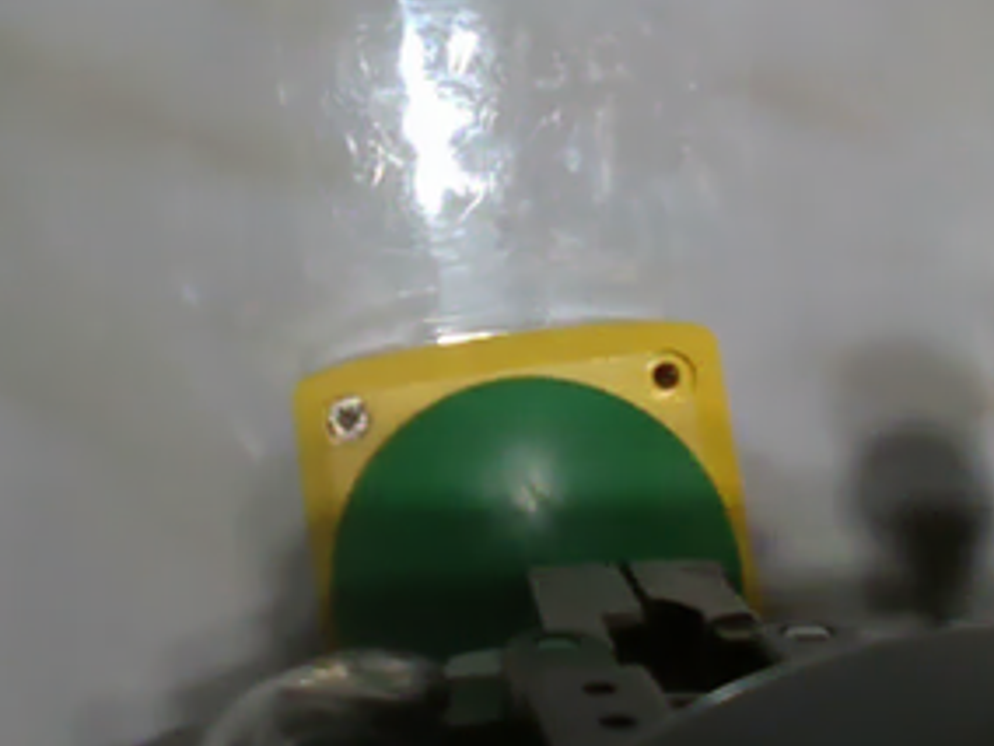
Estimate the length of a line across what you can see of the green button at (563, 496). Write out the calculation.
Physical span ≈ 5.5 cm
Endpoints: (335, 553), (699, 463)
Span in the image = √((699 − 335)² + (553 − 463)²) = 375 px
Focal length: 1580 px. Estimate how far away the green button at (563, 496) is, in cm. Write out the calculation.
Distance from the camera = focal length × physical span / span in the image = 1580 × 5.5 / 375 = 23.2 cm
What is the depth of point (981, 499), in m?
0.316
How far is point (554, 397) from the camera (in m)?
0.236
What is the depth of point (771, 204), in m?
0.320
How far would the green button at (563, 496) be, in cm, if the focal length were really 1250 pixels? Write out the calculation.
Distance from the camera = focal length × physical span / span in the image = 1250 × 5.5 / 375 = 18.3 cm
